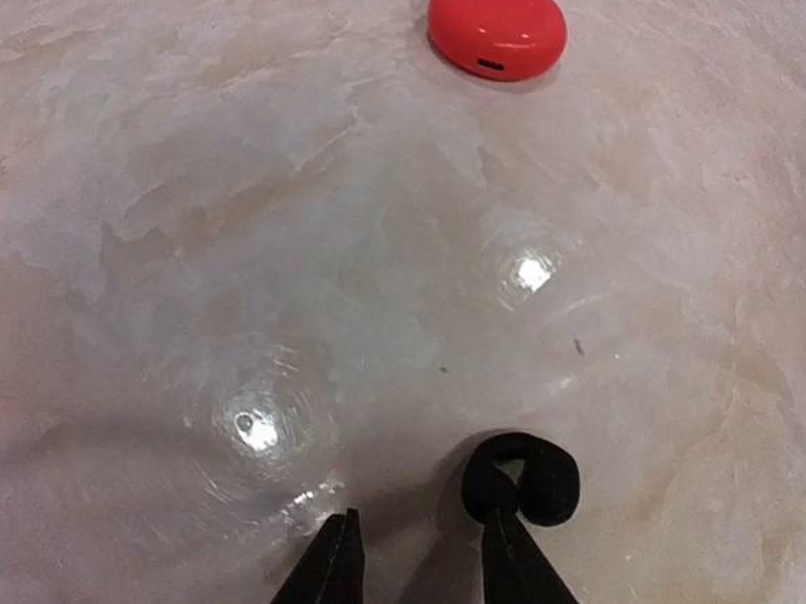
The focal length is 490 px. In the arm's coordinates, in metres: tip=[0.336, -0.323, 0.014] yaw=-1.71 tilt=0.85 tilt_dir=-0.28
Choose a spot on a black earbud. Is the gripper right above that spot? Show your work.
Black earbud: at (545, 492)
Where the gripper would land: (415, 530)
Offset right in the image: about 0.029 m
Offset up in the image: about 0.008 m
Image right, in the arm's axes = (cos(yaw), sin(yaw)) = (cos(-1.71), sin(-1.71)) = (-0.139, -0.990)
Image up, in the arm's axes = (-sin(yaw), cos(yaw)) = (0.990, -0.139)
Move = offset right * image right + offset up * image up = 0.029 * (-0.139, -0.990) + 0.008 * (0.990, -0.139) = (0.004, -0.030) m
Goal = tip + move = (0.336, -0.323) + (0.004, -0.030) = (0.340, -0.353) m
Distance to move = sqrt(0.004^2 + (-0.030)^2) = 0.030 m
Lined up (within 0.02 m)? 0.030 >= 0.02, so no
